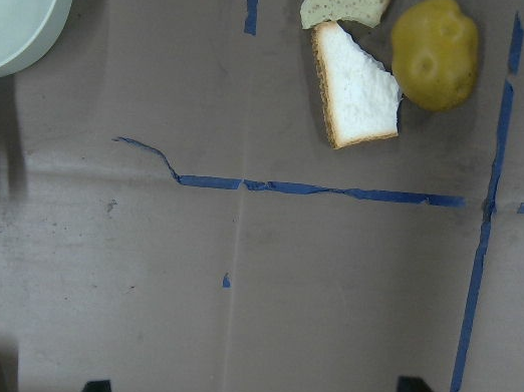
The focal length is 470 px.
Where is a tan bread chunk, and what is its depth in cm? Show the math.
Location: (361, 1)
Opposite edges: (301, 5), (386, 5)
Size in pixels = 386 − 301 = 85 px
Real size ≈ 7.3 cm
Depth = focal length × real size ÷ size in pixels = 470 × 7.3 ÷ 85 = 40.4 cm
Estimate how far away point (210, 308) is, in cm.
46.1
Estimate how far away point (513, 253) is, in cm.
44.5
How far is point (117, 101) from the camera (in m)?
0.430
